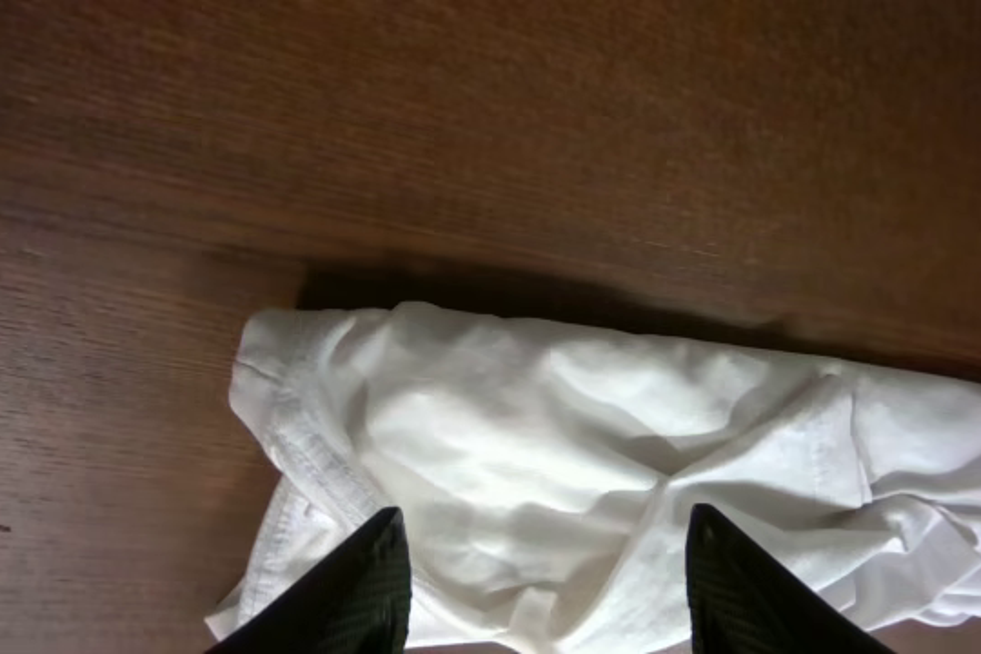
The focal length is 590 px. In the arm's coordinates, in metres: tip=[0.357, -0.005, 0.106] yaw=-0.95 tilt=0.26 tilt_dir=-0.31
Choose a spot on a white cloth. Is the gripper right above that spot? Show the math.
White cloth: pixel (932, 489)
Going straight down, the gripper lands at: (488, 354)
Error right in the picture ≈ 0.193 m
Error up in the picture ≈ -0.080 m
Picture right, in the arm's axes = (cos(yaw), sin(yaw)) = (cos(-0.95), sin(-0.95)) = (0.582, -0.813)
Picture up, in the arm's axes = (-sin(yaw), cos(yaw)) = (0.813, 0.582)
Move = error right * picture right + error up * picture up = 0.193 * (0.582, -0.813) + (-0.080) * (0.813, 0.582) = (0.047, -0.203) m
New position = tip + move = (0.357, -0.005) + (0.047, -0.203) = (0.404, -0.208) m
Length of the move = sqrt(0.047^2 + (-0.203)^2) = 0.208 m
Lined up (within 0.02 m)? 0.208 >= 0.02, so no
